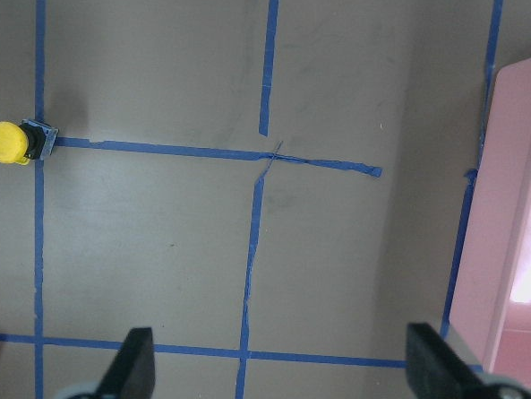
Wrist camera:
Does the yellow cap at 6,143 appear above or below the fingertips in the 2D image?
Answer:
The yellow cap at 6,143 appears above the fingertips in the 2D image.
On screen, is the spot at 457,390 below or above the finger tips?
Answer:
The spot at 457,390 appears below the finger tips in the photo.
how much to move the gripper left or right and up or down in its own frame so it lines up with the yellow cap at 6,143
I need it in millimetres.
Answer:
It's 231 mm to the left and 73 mm up in the gripper's frame.
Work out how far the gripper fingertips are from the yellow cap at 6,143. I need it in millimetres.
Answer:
The gap is 328 mm.
